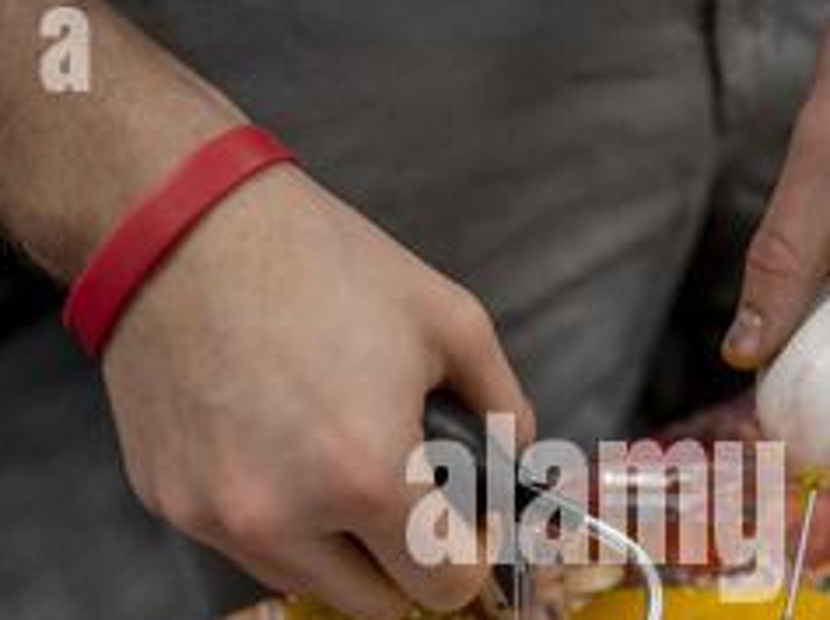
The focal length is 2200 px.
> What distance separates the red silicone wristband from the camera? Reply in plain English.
Close to 52.0 cm.
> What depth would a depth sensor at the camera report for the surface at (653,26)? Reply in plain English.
The camera is 78.6 cm from the surface at (653,26).
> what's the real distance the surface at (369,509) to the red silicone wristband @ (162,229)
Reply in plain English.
Around 8.2 cm, point to point.
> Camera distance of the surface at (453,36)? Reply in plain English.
I'd estimate 73.5 cm.
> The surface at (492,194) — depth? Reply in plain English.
That's 78.9 cm.
